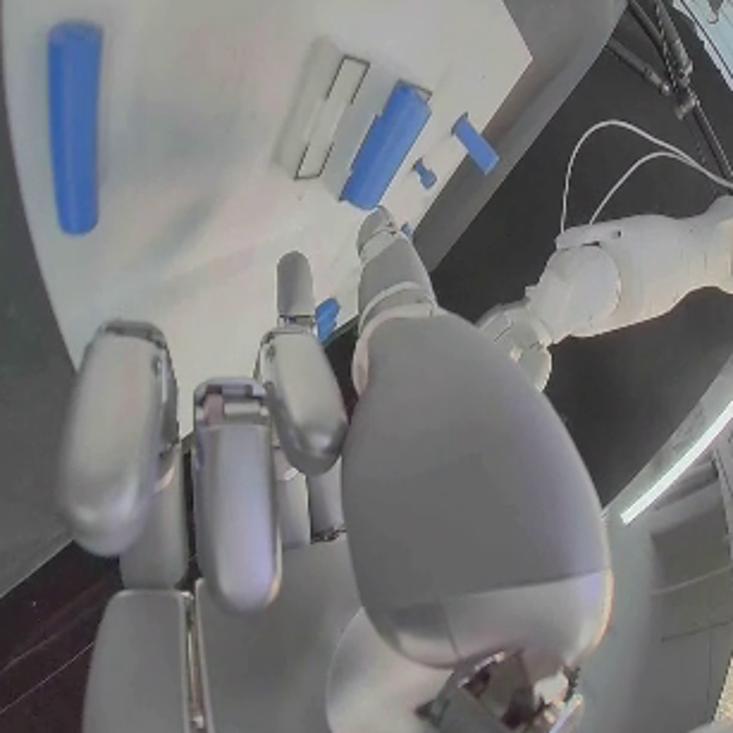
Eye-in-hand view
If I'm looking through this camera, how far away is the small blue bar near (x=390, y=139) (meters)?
0.155 meters
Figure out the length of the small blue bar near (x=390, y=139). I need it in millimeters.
62 millimeters
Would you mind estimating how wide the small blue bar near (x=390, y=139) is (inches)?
0.9 inches
